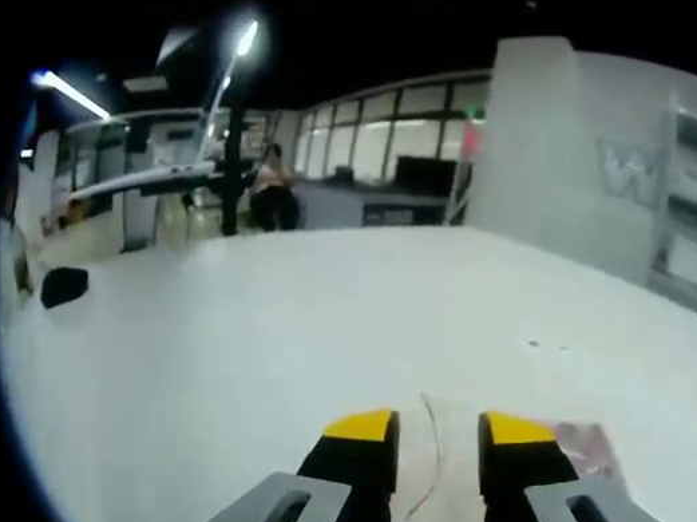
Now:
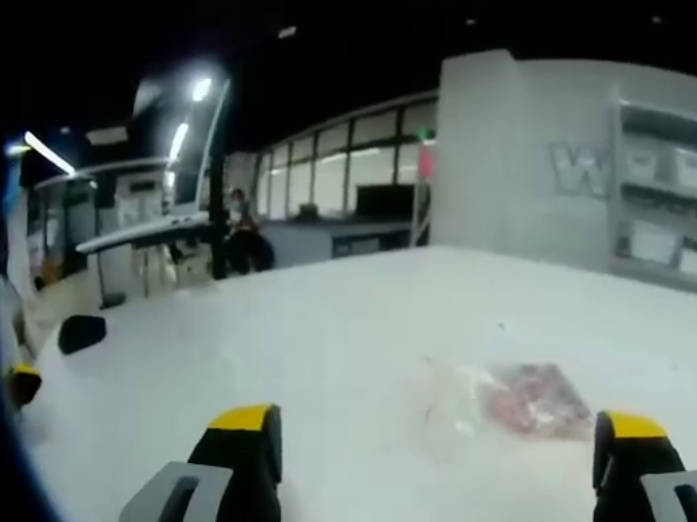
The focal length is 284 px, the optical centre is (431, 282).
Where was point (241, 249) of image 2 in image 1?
[268, 205]
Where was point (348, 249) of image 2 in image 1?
[379, 218]
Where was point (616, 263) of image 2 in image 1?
[652, 276]
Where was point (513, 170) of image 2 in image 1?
[559, 162]
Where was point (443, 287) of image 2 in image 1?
[474, 278]
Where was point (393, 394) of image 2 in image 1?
hidden
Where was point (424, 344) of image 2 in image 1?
[440, 356]
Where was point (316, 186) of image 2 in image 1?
[356, 151]
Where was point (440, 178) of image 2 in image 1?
[484, 159]
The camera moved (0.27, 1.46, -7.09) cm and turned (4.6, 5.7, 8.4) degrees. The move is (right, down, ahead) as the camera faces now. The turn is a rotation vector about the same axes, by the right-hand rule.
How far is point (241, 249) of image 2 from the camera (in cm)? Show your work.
In image 1: (268, 205)
Lens distortion: too large to triangulate
Depth ≈ 231.5 cm
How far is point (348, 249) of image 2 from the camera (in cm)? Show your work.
In image 1: (379, 218)
Lens distortion: small
Corrected for the turn = (379, 218) rotated by (-4.6, -5.7, -8.4) degrees = (343, 251)
Parallax in x = 343 - 348 = -5 px, too small to triangulate
Depth ≈ 216.4 cm
